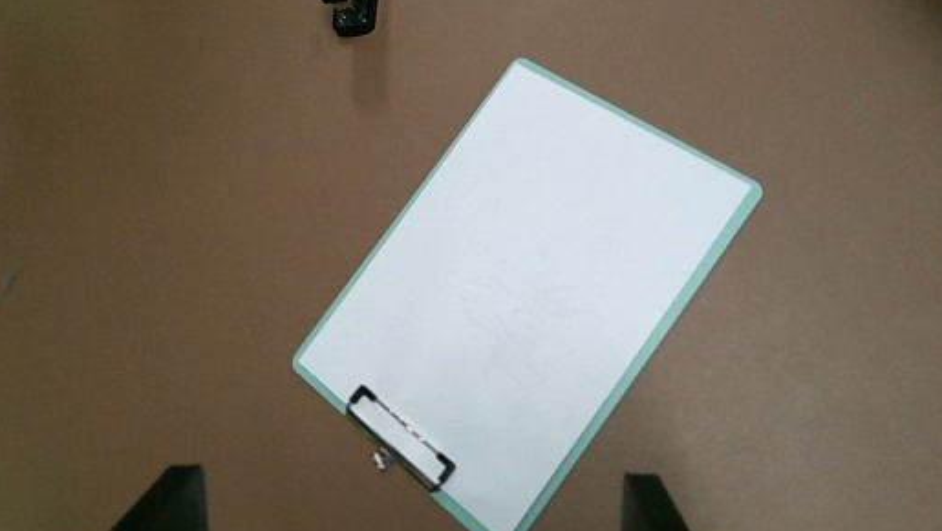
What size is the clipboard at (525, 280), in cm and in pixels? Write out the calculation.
Actual size ≈ 30.6 cm
Edges: (398, 461), (639, 121)
Size in pixels = √((639 − 398)² + (461 − 121)²) = 417 px
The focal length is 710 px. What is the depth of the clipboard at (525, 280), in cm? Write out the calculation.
Distance from the camera = focal length × actual size / size in pixels = 710 × 30.6 / 417 = 52.1 cm
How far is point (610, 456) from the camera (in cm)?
46.7
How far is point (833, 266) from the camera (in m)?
0.461
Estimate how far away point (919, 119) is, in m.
0.473
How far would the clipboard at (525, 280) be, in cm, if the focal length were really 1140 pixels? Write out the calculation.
Distance from the camera = focal length × actual size / size in pixels = 1140 × 30.6 / 417 = 83.7 cm
